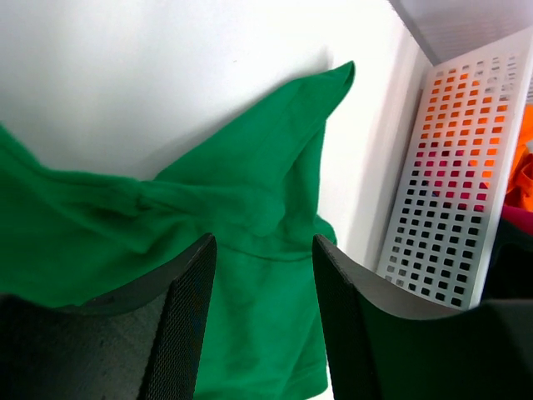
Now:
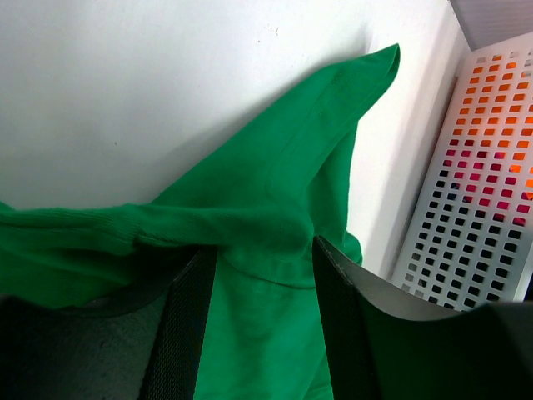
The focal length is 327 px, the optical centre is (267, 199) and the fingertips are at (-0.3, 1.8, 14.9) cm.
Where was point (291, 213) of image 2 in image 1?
[268, 199]
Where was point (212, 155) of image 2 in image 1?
[198, 148]
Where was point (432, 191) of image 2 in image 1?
[406, 189]
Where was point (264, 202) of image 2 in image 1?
[242, 186]
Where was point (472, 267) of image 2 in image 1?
[443, 252]
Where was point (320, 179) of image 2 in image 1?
[293, 173]
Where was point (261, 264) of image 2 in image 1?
[242, 239]
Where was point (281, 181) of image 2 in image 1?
[257, 170]
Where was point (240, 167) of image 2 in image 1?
[221, 157]
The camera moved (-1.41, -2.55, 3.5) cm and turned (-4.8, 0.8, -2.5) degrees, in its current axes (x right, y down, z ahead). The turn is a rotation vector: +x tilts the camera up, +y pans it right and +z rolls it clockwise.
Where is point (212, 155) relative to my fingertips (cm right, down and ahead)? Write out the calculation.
Match in image 1: (198, 148)
Lens distortion: small
With the camera's turn undone = (198, 148) rotated by (4.8, -0.8, 2.5) degrees = (195, 116)
Disparity in y = 116 - 155 = -39 px
Pixels from centre = 116 - 199 = -83 px
Depth = (focal length · move down - pixels from centre · move ahead) / disparity = (327 · (-2.55) - (-83) · 3.5) / (-39) = (-833.85 - (-290.5)) / (-39) = -543.35 / (-39) = 13.9 cm
Right of the camera = (x - centre x) · depth / focal length = (212 - 267) · 13.9 / 327 = -2.3 cm
Down from the camera = (y - centre y) · depth / focal length = (155 - 199) · 13.9 / 327 = -1.9 cm
Offset = (right, down, depth) - fingertips = (-2.3, -1.9, 13.9) - (-0.3, 1.8, 14.9) = (-2.0, -3.7, -1.0) cm
Is that point where the fingertips would close? no
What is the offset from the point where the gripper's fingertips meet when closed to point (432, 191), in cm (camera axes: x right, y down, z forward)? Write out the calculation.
Match in image 1: (406, 189)
Lens distortion: small
With the camera's turn undone = (406, 189) rotated by (4.8, -0.8, 2.5) degrees = (402, 168)
Disparity in x = 402 - 432 = -30 px
Pixels from centre = 402 - 267 = 135 px
Depth = (focal length · move right - pixels from centre · move ahead) / disparity = (327 · (-1.41) - 135 · 3.5) / (-30) = (-461.07 - 472.5) / (-30) = -933.57 / (-30) = 31.1 cm
Right of the camera = (x - centre x) · depth / focal length = (432 - 267) · 31.1 / 327 = 15.7 cm
Down from the camera = (y - centre y) · depth / focal length = (191 - 199) · 31.1 / 327 = -0.8 cm
Offset = (right, down, depth) - fingertips = (15.7, -0.8, 31.1) - (-0.3, 1.8, 14.9) = (16.0, -2.6, 16.2) cm
Is that point where the fingertips would close? no
